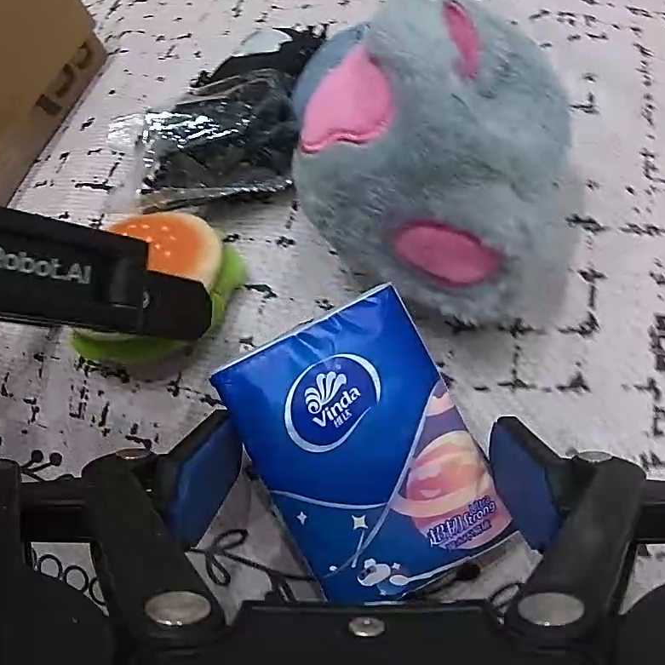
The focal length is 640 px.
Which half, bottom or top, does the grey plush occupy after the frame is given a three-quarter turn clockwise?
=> top
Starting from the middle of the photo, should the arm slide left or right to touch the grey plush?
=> right
